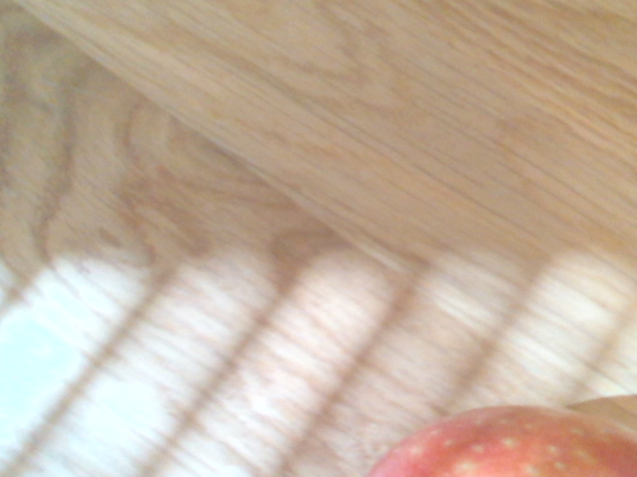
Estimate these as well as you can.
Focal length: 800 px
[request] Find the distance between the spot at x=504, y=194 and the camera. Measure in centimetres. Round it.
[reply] About 18 cm from the camera.
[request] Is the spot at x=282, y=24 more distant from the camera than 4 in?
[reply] yes
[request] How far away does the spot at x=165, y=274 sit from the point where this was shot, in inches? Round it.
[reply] Approximately 7 in.
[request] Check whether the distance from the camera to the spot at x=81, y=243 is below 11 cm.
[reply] no
